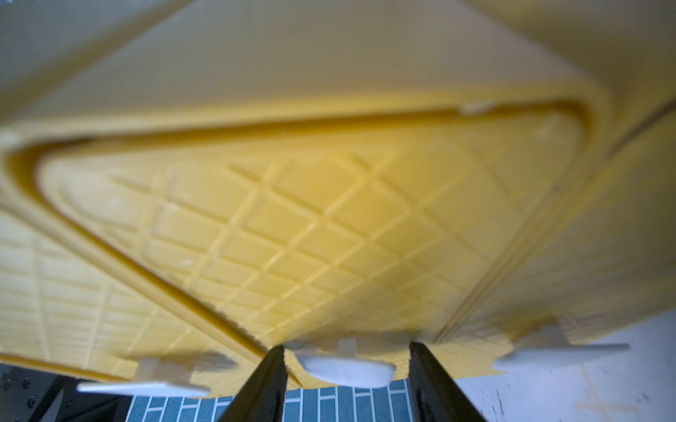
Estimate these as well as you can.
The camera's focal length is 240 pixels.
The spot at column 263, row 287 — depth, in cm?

6.4 cm, roughly.

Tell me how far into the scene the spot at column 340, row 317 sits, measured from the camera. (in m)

Estimated at 0.081 m.

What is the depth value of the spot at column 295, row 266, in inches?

That's 2.2 in.

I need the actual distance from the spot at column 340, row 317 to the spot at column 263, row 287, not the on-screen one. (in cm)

Looks like 3.0 cm.

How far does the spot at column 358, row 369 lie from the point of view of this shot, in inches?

3.6 in from the camera.

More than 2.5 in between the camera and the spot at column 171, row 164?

No.

